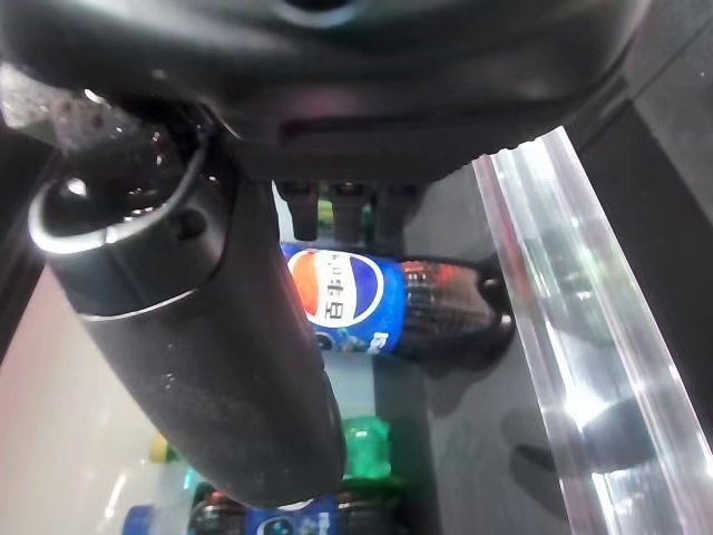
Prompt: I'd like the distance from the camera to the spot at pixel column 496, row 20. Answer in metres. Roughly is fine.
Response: Its depth is about 0.03 m.

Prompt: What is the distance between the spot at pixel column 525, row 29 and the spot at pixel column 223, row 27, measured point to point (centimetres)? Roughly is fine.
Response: Approximately 3 cm.

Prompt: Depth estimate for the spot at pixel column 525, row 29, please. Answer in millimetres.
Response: Roughly 31 mm from the viewpoint.

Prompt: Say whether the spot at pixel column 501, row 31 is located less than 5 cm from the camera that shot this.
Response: Yes.

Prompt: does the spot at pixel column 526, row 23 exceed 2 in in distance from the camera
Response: No.

